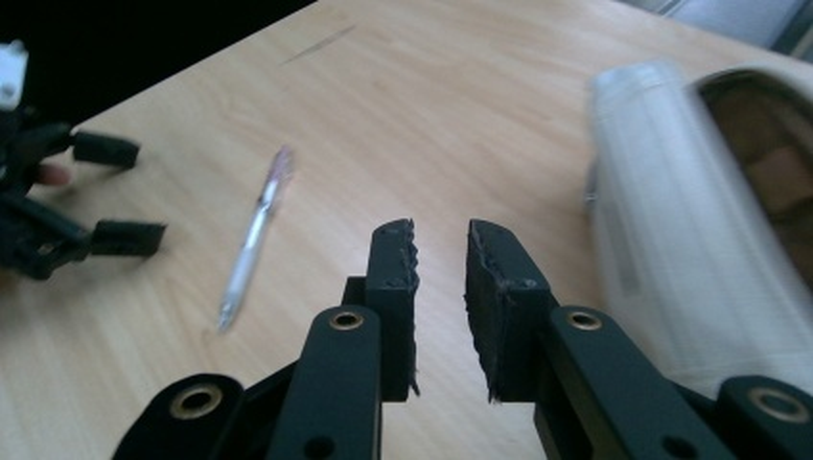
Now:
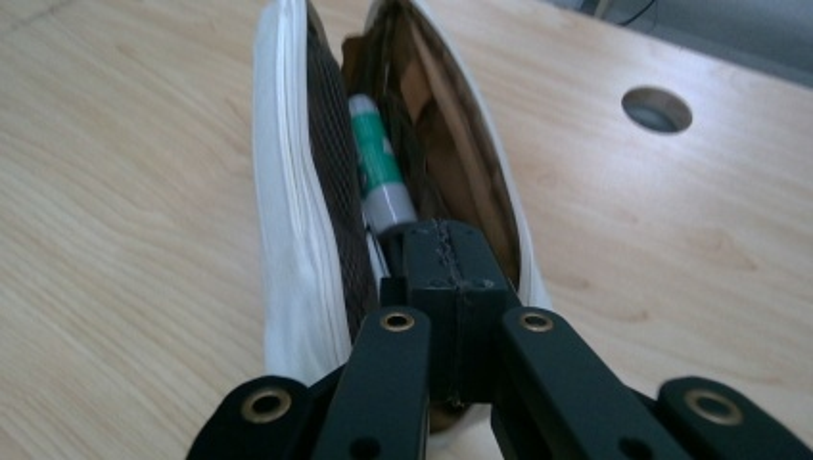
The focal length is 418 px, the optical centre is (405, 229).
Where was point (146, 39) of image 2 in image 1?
[398, 77]
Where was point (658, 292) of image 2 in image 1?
out of view
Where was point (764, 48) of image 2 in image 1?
out of view
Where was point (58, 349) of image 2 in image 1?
hidden
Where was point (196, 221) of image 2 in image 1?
[460, 263]
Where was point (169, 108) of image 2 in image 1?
[425, 146]
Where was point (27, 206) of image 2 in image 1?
[308, 222]
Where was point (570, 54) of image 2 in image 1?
out of view
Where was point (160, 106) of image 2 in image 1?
[415, 143]
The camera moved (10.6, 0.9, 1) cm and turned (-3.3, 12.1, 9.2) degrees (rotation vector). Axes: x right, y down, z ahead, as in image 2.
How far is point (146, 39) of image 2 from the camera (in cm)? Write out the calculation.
Same point in image 1: (398, 77)
Lens distortion: small
With the camera's turn undone = (398, 77) rotated by (3.3, -12.1, -9.2) degrees = (279, 54)
Parallax in x = 279 - 146 = 133 px
Pixels from centre = 279 - 405 = -126 px
Depth = (focal length * move right - pixels from centre * move ahead) / parallax = (418 * 10.6 - (-126) * 1) / 133 = (4430.8 - (-126)) / 133 = 4556.8 / 133 = 34.3 cm
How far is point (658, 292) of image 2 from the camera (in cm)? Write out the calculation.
Same point in image 1: out of view, so can't triangulate
Estimated depth ~ 22.8 cm
